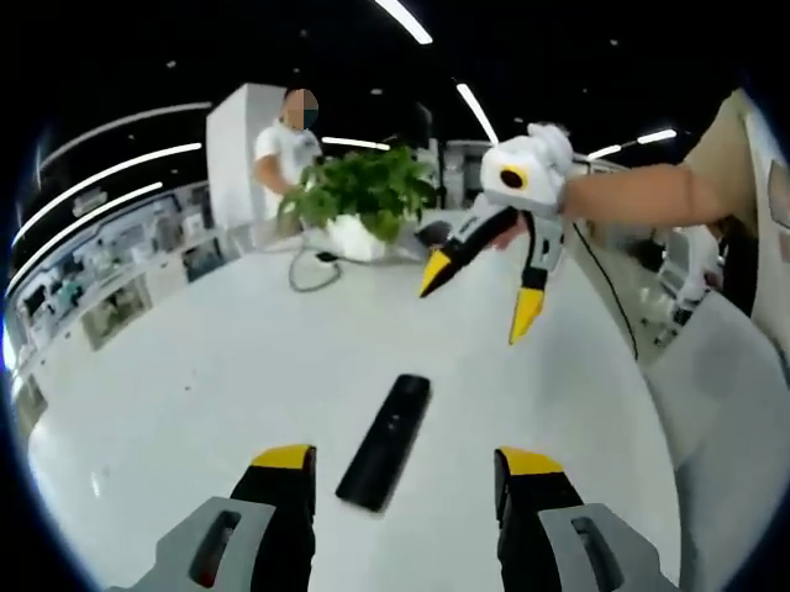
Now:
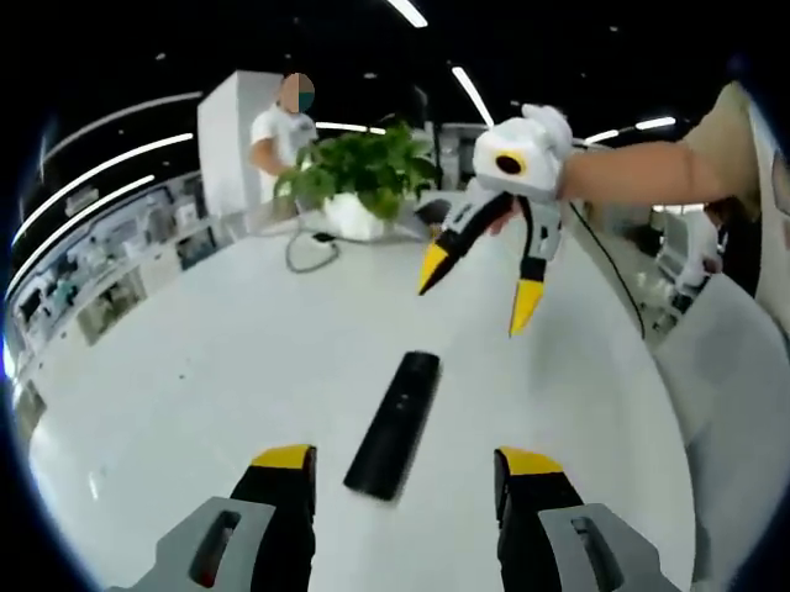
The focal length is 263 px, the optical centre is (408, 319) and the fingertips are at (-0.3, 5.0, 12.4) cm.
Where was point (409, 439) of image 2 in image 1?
[399, 454]
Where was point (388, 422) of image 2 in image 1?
[379, 440]
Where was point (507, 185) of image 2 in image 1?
[513, 200]
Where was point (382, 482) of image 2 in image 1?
[371, 494]
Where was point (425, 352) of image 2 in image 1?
[418, 375]
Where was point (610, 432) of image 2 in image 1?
[602, 446]
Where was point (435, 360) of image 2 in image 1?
[426, 384]
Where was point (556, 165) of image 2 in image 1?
[557, 181]
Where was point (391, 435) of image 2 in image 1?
[382, 452]
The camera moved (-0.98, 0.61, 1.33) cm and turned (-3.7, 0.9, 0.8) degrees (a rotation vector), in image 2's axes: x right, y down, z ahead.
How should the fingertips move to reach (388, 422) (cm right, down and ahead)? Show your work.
Match in image 1: (379, 440)
Lens distortion: too large to triangulate
Depth by eye: about 19.9 cm
Right of the camera: about -1.6 cm
Down from the camera: about 8.3 cm
From the fingertips = (right, down, depth) - fingertips = (-1.6, 8.3, 19.9) - (-0.3, 5.0, 12.4) = (-1.3, 3.3, 7.5) cm
Would the fingertips close on that exact spot? no
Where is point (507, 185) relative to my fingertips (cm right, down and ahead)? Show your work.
Match in image 1: (513, 200)
Lens distortion: too large to triangulate
Depth by eye: about 20.1 cm
Right of the camera: about 8.9 cm
Down from the camera: about -12.0 cm
From the fingertips = (right, down, depth) - fingertips = (8.9, -12.0, 20.1) - (-0.3, 5.0, 12.4) = (9.2, -17.0, 7.7) cm
Would the fingertips close on that exact spot? no
